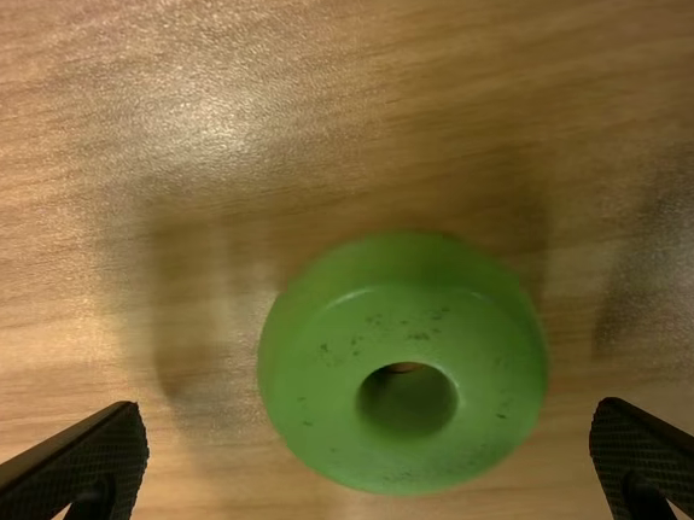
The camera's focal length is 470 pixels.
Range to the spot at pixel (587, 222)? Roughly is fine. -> 9 cm
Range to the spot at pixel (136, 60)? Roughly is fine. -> 8 cm
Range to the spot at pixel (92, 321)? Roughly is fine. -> 10 cm
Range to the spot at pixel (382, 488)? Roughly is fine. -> 9 cm
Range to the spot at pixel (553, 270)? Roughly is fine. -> 9 cm
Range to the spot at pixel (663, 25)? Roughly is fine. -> 7 cm
